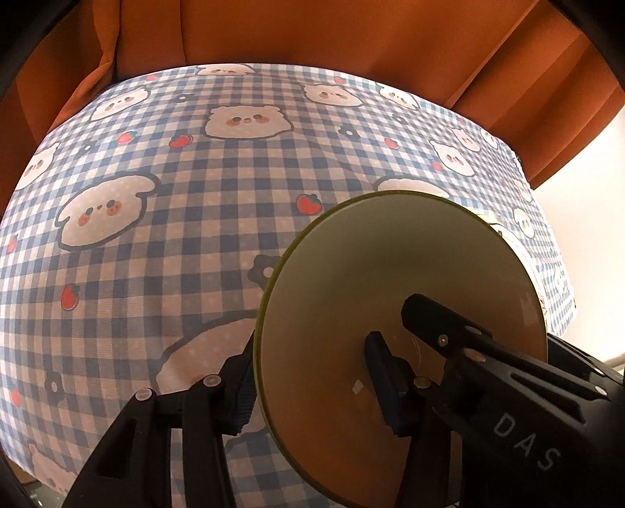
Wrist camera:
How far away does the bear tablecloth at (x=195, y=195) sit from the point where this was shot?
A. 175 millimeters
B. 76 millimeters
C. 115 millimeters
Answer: A
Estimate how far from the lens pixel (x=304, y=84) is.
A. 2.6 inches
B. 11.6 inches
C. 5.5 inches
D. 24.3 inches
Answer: B
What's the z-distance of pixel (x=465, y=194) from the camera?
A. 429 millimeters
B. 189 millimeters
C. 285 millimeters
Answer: C
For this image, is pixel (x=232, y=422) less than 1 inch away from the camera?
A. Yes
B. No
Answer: B
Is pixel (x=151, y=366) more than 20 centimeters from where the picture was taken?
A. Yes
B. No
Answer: B
